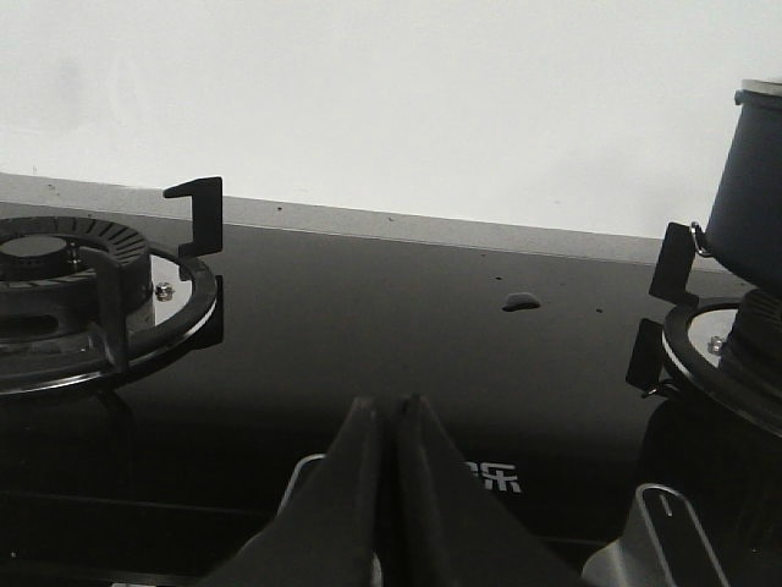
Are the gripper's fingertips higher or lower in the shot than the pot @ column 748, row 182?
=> lower
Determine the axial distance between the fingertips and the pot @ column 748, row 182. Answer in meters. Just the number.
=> 0.187
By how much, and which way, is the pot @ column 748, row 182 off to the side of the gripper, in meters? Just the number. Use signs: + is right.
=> +0.174
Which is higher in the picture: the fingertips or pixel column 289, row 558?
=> the fingertips
